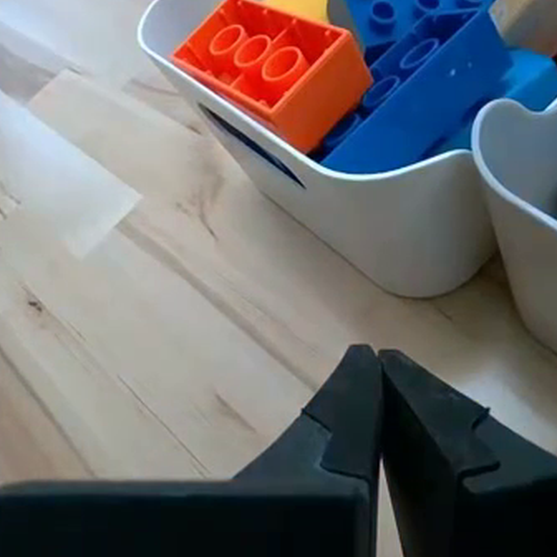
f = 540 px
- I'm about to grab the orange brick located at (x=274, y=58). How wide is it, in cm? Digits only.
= 3.2
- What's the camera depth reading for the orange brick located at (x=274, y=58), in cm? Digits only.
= 15.4
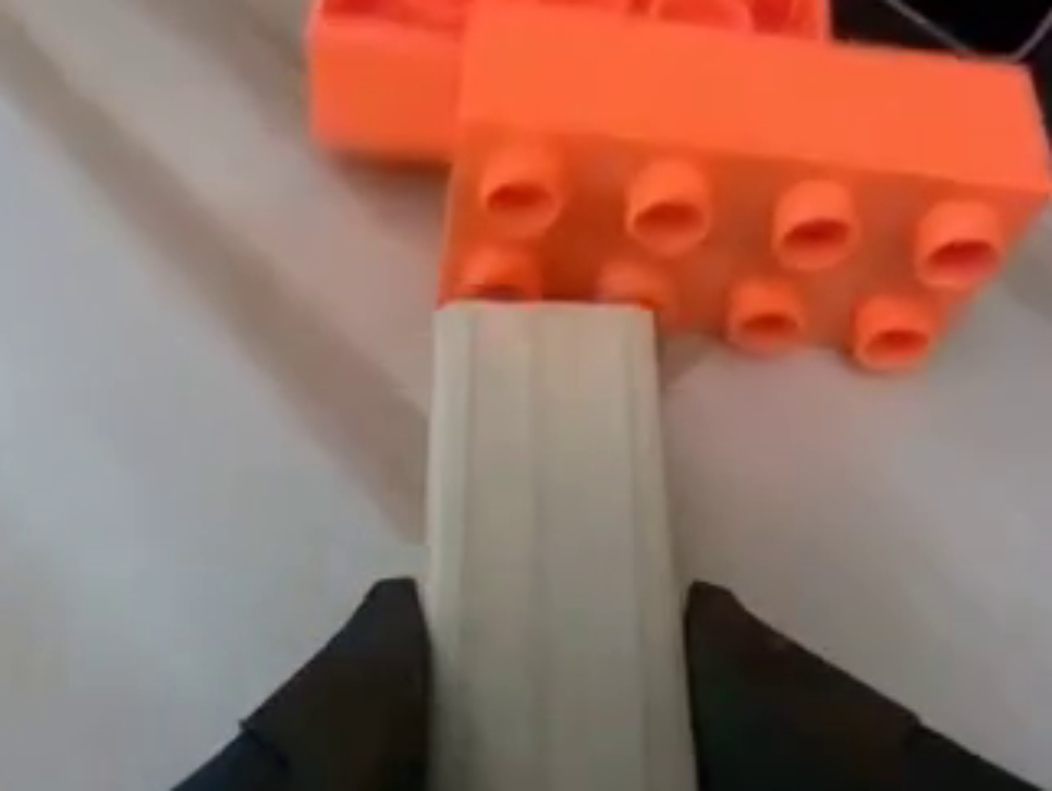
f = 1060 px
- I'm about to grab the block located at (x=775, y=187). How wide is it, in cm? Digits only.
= 3.2
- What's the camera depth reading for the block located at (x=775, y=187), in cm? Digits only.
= 10.5
